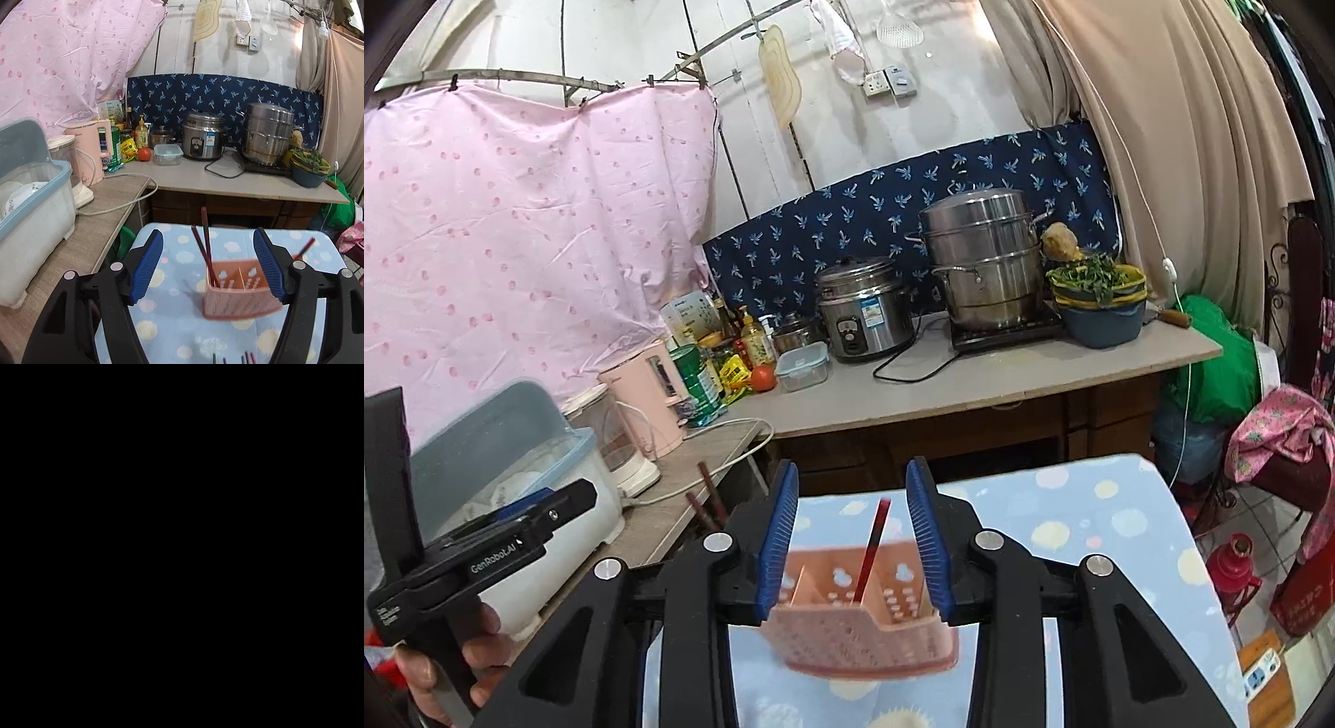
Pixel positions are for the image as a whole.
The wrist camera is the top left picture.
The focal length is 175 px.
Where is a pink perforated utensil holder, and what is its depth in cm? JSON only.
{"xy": [242, 293], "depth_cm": 22.6}
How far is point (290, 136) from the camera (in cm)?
84.4
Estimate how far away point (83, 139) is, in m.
0.506
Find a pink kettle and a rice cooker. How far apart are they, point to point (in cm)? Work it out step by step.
Pink kettle: at (92, 151), depth ≈ 56.0 cm
Rice cooker: at (203, 137), depth ≈ 91.7 cm
Offset across the image ≈ 43.9 cm
Depth offset = 91.7 - 56.0 = 35.7 cm
Distance = √(offset across the image² + depth offset²) = √(43.9² + 35.7²) = 56.6 cm
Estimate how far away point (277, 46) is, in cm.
95.9
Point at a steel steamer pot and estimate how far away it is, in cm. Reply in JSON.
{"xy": [269, 137], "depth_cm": 81.2}
